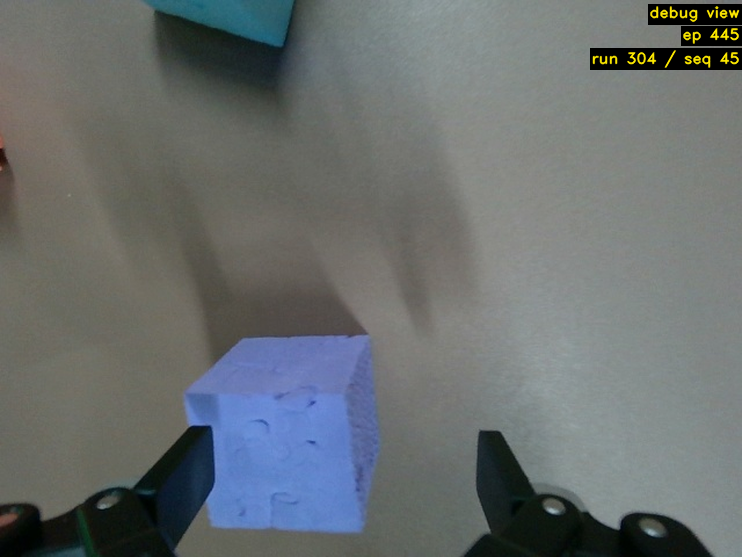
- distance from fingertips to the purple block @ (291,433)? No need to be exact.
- About 2 centimeters.
